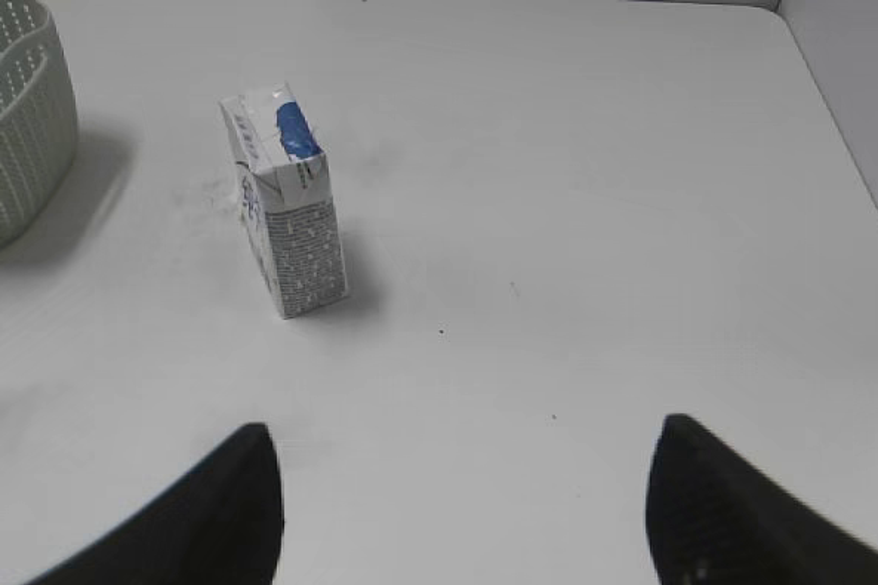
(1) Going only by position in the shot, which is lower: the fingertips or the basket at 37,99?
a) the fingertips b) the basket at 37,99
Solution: a) the fingertips
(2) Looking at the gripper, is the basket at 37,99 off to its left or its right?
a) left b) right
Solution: a) left
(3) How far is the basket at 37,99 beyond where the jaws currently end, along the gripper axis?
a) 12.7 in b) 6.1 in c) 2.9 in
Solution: a) 12.7 in
